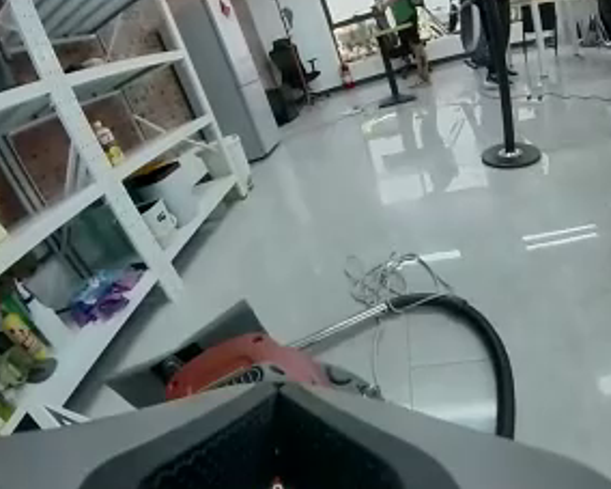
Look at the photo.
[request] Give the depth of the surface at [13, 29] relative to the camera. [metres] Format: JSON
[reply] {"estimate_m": 0.73}
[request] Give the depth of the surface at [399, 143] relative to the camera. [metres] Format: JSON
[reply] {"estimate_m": 2.03}
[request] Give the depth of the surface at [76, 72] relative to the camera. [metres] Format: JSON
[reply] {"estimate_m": 0.93}
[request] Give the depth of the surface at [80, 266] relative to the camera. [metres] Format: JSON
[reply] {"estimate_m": 1.41}
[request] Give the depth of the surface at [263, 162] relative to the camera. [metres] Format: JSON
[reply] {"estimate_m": 2.67}
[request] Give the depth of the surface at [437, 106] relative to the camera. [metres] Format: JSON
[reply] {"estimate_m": 2.48}
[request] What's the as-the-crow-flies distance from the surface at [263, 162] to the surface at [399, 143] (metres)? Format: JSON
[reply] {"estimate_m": 1.16}
